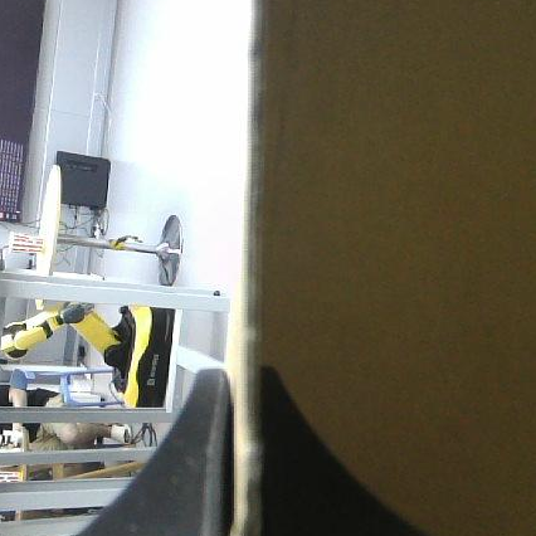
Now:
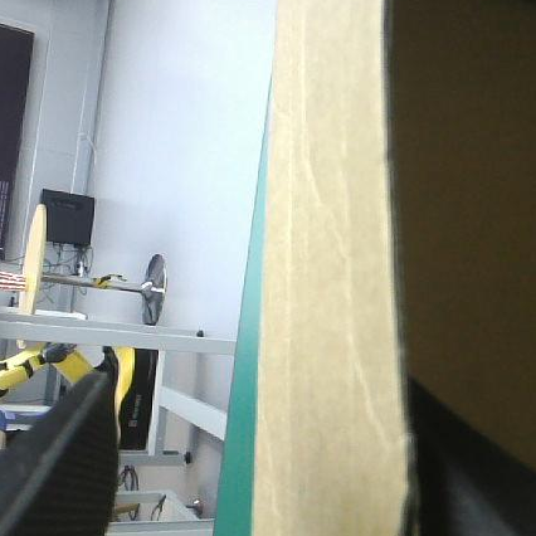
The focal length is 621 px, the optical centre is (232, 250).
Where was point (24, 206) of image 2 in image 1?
[40, 169]
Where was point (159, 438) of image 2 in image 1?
[176, 396]
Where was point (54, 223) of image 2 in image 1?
[70, 185]
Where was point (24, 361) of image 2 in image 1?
[42, 322]
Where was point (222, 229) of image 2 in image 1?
[237, 190]
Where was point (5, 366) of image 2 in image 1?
[24, 327]
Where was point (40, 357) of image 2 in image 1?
[58, 318]
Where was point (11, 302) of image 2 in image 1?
[30, 265]
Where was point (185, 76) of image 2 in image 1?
[199, 32]
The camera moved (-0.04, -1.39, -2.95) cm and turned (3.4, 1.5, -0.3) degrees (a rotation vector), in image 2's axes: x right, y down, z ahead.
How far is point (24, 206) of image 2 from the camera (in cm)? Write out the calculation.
Same point in image 1: (40, 169)
Lens distortion: small
Without the rotation = (40, 169) rotated by (-3.4, -1.5, 0.3) degrees = (24, 205)
Shift in y = 205 - 206 = -1 px, too small to triangulate
Estimated depth ≈ 535.9 cm
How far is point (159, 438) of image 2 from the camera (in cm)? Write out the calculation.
Same point in image 1: (176, 396)
Lens distortion: small
Without the rotation = (176, 396) rotated by (-3.4, -1.5, 0.3) degrees = (158, 436)
Shift in y = 436 - 438 = -2 px, too small to triangulate
Estimated depth ≈ 342.2 cm
